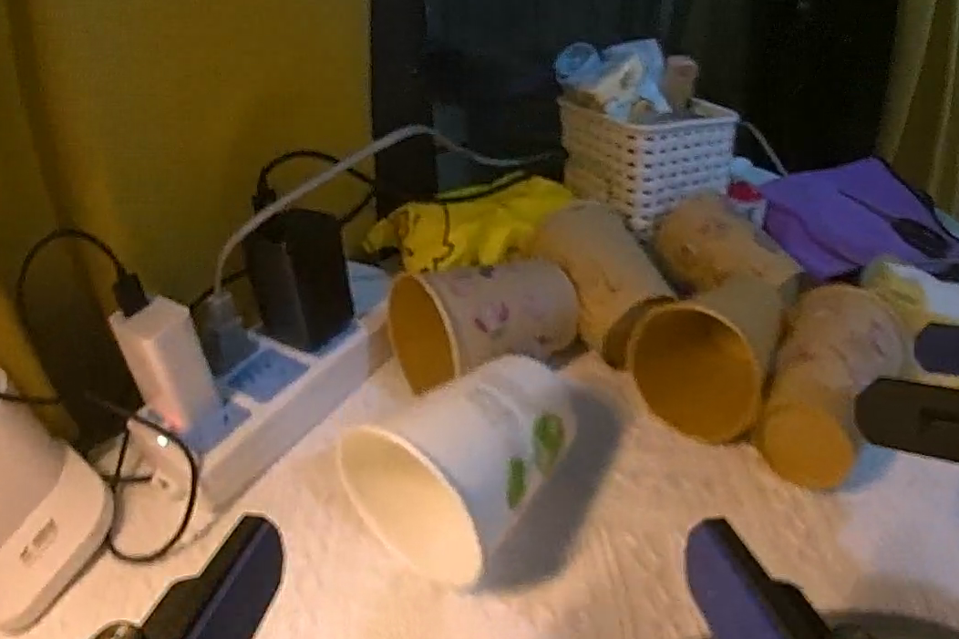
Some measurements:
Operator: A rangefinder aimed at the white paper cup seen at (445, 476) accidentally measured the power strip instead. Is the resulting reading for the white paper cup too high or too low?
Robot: too high
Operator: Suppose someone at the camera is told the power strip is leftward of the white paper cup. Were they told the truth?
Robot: yes
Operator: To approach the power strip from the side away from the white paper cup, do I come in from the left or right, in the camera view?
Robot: left
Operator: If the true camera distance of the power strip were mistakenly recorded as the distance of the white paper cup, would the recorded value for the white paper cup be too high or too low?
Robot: too high
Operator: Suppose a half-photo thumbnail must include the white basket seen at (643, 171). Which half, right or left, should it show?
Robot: right
